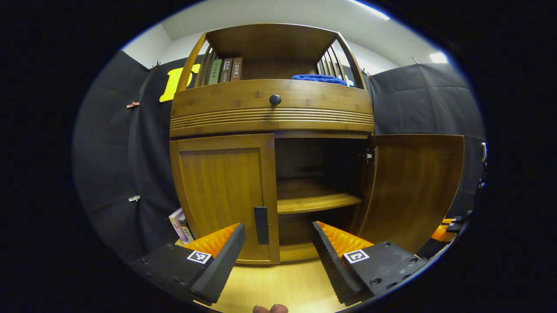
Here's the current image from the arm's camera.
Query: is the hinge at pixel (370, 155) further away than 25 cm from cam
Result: yes
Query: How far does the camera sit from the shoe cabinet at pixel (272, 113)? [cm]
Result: 30.2 cm
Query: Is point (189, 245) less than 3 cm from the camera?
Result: no
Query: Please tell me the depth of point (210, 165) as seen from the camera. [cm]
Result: 31.1 cm
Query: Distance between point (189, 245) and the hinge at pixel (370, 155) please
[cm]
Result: 42.2 cm
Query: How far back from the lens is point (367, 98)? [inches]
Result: 12.1 in
